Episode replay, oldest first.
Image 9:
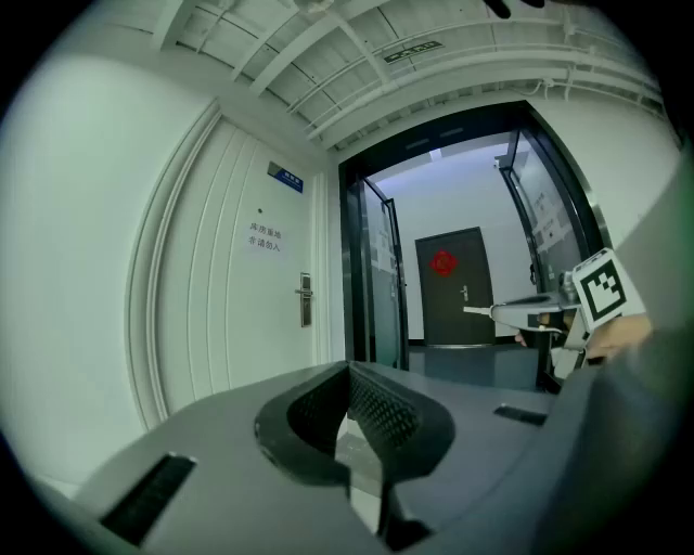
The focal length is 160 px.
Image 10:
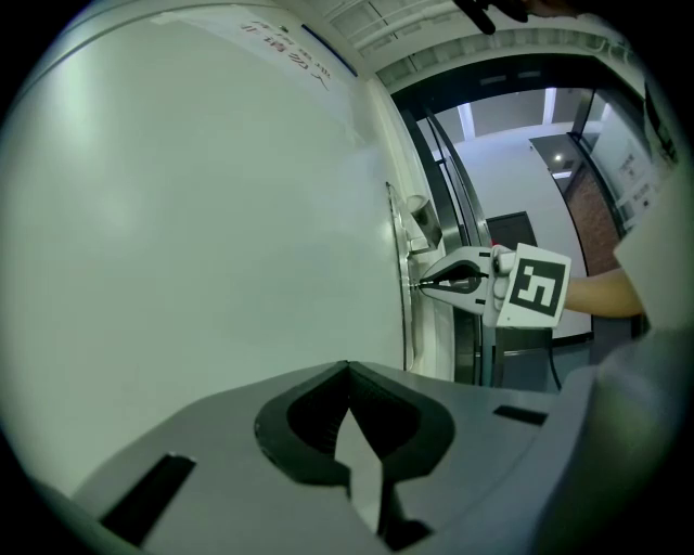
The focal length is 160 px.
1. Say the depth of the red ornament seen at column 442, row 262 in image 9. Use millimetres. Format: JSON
{"value_mm": 3280}
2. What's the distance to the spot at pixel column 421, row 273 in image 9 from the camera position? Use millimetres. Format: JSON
{"value_mm": 3483}
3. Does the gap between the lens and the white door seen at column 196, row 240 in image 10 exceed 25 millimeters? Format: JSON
{"value": true}
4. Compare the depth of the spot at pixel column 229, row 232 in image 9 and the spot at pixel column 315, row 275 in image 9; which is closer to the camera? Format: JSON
{"value": "spot at pixel column 229, row 232 in image 9"}
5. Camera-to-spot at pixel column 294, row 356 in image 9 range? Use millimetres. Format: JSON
{"value_mm": 854}
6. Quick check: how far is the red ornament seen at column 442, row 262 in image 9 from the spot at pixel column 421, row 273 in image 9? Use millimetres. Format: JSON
{"value_mm": 536}
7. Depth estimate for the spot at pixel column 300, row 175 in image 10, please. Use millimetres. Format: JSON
{"value_mm": 120}
